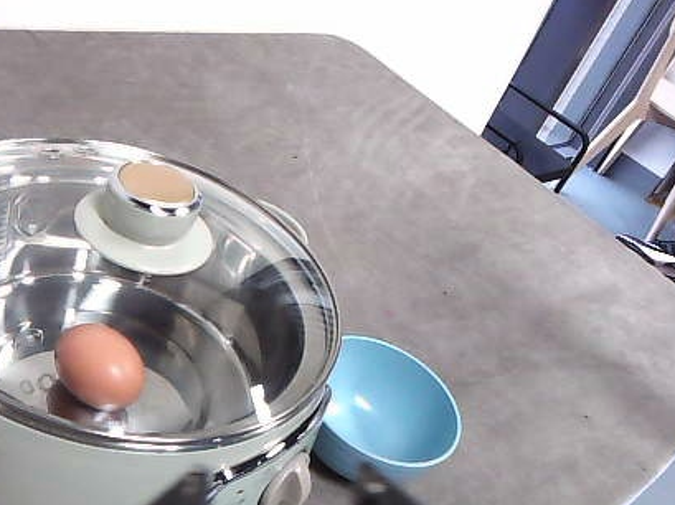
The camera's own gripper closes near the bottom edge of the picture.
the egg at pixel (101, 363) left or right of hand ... Left
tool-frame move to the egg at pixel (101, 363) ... Left 10.2 cm, then down 9.0 cm, then forward 27.5 cm
